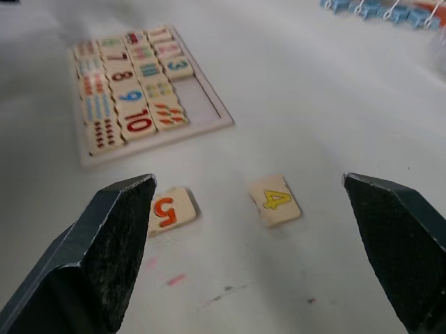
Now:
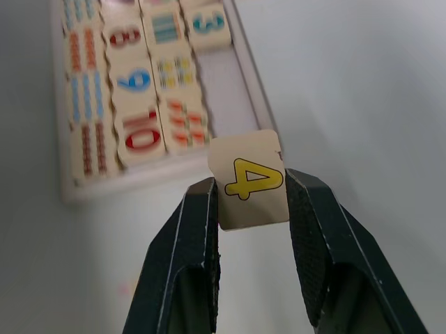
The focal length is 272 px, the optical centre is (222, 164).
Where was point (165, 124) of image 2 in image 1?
[154, 116]
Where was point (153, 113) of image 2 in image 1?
[145, 111]
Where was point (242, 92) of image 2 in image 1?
[203, 97]
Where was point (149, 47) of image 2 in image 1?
[139, 79]
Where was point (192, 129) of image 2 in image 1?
[173, 116]
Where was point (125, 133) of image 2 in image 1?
[126, 123]
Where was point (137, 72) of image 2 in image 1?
[132, 92]
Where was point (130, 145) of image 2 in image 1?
[131, 128]
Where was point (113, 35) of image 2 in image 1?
[114, 75]
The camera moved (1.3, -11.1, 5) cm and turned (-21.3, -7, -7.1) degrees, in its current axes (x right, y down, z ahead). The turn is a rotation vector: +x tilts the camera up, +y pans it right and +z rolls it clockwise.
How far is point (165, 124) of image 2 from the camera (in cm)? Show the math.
In image 1: (154, 116)
Lens distortion: small
Corrected for the turn = (154, 116) rotated by (21.3, 7, 7.1) degrees = (195, -6)
Disparity in y = -6 - 124 = -130 px
Pixels from centre = -6 - 164 = -170 px
Depth = (focal length · move down - pixels from centre · move ahead) / disparity = (272 · (-11.1) - (-170) · 5) / (-130) = (-3019.2 - (-850)) / (-130) = -2169.2 / (-130) = 16.7 cm
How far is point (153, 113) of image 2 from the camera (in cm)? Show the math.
In image 1: (145, 111)
Lens distortion: small
Corrected for the turn = (145, 111) rotated by (21.3, 7, 7.1) degrees = (185, -14)
Disparity in y = -14 - 113 = -127 px
Pixels from centre = -14 - 164 = -178 px
Depth = (focal length · move down - pixels from centre · move ahead) / disparity = (272 · (-11.1) - (-178) · 5) / (-127) = (-3019.2 - (-890)) / (-127) = -2129.2 / (-127) = 16.8 cm
